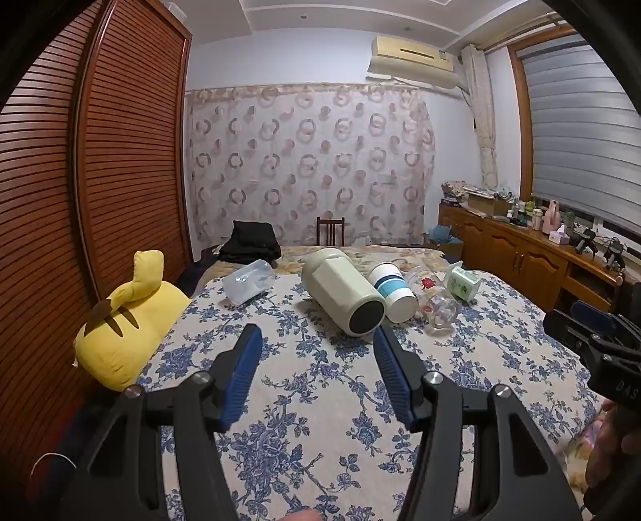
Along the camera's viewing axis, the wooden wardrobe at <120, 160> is 61.6 cm out.
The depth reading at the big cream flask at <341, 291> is 32.3 cm.
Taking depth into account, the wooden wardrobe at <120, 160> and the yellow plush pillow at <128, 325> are 60.8 cm apart.
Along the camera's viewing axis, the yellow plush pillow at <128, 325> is 46.3 cm out.
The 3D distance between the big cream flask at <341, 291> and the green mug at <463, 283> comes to 24.7 cm.
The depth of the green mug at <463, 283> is 39.7 cm.
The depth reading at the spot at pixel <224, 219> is 213.7 cm.
